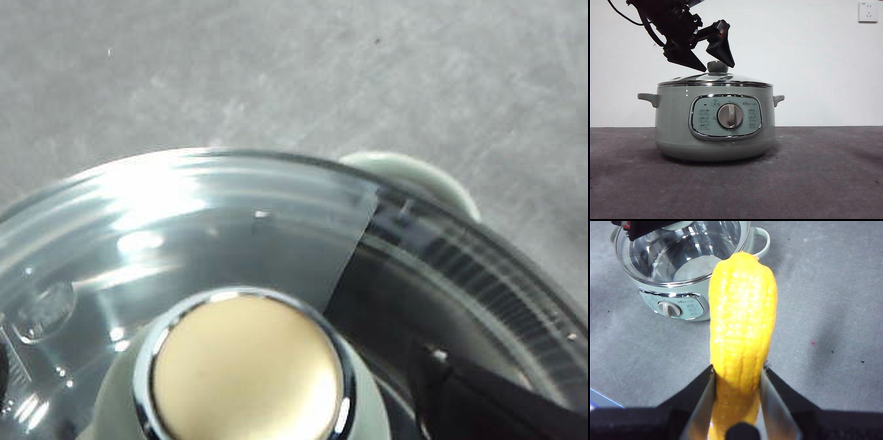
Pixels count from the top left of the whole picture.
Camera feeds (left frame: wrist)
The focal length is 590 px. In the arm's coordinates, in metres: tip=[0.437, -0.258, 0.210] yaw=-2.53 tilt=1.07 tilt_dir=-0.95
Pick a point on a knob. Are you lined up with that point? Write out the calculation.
Knob: pixel (248, 413)
Going straight down, the gripper lands at: (207, 359)
Offset right in the image ≈ 0.007 m
Offset up in the image ≈ -0.014 m
Image right, in the arm's axes = (cos(yaw), sin(yaw)) = (cos(-2.53), sin(-2.53)) = (-0.819, -0.574)
Image up, in the arm's axes = (-sin(yaw), cos(yaw)) = (0.574, -0.819)
Move = offset right · image right + offset up · image up = 0.007 · (-0.819, -0.574) + (-0.014) · (0.574, -0.819) = (-0.014, 0.007) m
Goal = tip + move = (0.437, -0.258) + (-0.014, 0.007) = (0.423, -0.251) m
Length of the move = √((-0.014)² + 0.007²) = 0.016 m
Lined up (within 0.02 m)? 0.016 < 0.02, so yes
